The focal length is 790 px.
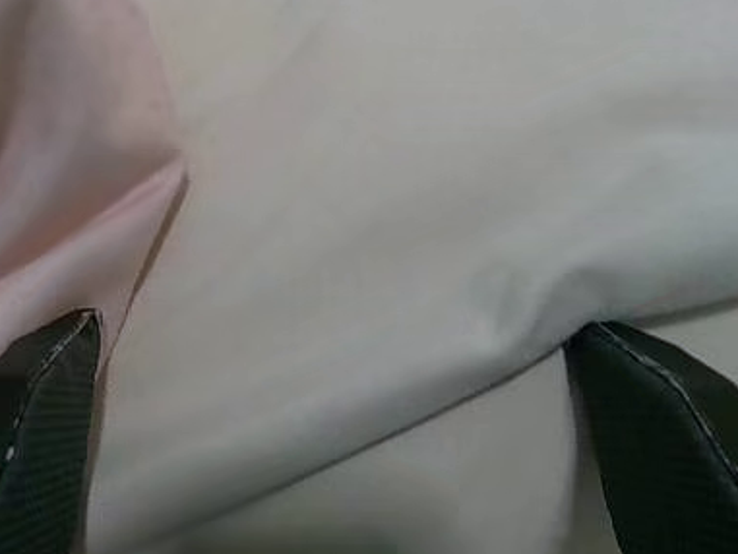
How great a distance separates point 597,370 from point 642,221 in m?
0.020

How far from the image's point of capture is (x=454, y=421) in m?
0.110

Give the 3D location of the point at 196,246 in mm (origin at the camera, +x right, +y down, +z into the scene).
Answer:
(-27, -5, 120)

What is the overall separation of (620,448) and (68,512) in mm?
68

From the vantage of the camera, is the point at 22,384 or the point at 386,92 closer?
the point at 22,384

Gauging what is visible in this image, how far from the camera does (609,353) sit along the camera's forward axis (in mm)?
102

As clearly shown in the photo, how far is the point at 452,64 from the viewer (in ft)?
0.418

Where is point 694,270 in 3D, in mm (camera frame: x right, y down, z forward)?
(42, -1, 108)

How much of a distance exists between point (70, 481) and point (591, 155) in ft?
0.267

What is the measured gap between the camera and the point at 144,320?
0.116 meters

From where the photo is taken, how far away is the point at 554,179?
0.112 meters

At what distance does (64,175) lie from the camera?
0.104 metres

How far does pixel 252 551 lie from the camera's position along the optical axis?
0.374 feet

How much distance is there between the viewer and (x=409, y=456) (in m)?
0.110

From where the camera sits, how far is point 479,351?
10.6cm

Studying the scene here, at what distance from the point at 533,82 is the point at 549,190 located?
0.021 m

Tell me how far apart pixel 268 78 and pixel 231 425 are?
0.058 meters

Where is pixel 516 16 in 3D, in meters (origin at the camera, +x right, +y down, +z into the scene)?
(0.025, -0.045, 0.135)

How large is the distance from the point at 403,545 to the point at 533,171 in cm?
5.6
